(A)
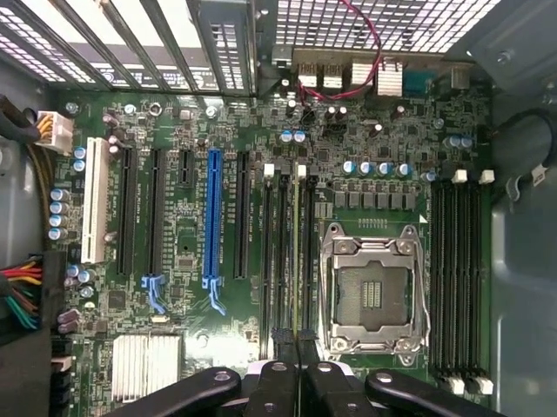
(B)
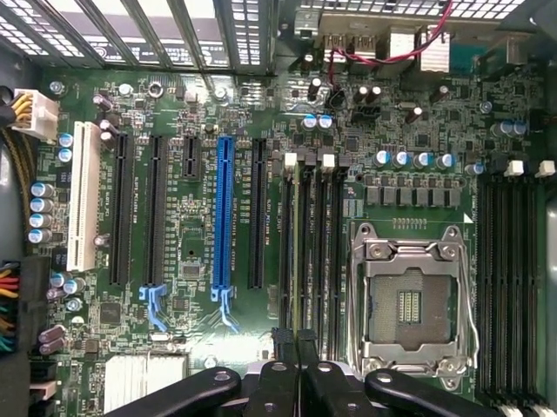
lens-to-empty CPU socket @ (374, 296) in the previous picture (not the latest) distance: 24.8 centimetres
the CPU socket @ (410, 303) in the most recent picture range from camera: 21.1 centimetres
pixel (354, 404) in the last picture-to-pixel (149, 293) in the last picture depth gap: 11.3 centimetres
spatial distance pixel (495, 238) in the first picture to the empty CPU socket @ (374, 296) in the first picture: 10.2 centimetres
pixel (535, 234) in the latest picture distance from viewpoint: 21.6 centimetres
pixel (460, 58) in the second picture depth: 21.2 centimetres
